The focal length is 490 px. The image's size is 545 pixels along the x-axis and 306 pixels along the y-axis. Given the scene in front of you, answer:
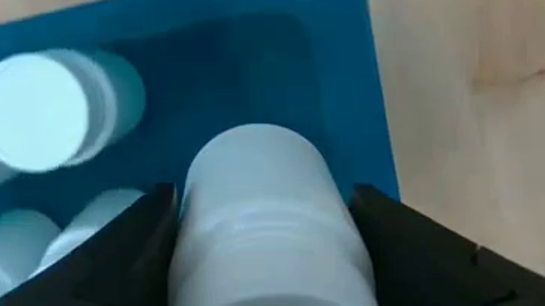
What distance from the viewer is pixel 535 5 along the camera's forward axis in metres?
0.22

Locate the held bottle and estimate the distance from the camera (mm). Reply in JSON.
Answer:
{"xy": [276, 252], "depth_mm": 76}

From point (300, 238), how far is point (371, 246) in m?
0.02

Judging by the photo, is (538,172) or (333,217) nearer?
(333,217)

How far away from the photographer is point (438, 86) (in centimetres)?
22.3

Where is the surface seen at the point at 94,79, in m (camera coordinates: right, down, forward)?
(-0.056, -0.023, 0.148)

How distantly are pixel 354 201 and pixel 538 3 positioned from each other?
0.557ft

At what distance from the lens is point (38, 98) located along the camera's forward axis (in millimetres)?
135

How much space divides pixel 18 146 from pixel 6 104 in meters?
0.01

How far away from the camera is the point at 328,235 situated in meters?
0.08

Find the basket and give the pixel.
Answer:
[344,42]

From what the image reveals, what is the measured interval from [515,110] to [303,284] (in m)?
0.19

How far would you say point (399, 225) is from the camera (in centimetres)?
8.6

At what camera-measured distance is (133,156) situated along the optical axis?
0.696 ft

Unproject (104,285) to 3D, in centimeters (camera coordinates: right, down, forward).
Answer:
(-2.1, 1.7, 6.1)

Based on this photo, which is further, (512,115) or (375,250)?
(512,115)

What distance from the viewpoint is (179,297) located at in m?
0.07

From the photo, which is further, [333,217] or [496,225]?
[496,225]

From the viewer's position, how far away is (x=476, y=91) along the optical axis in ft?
0.73
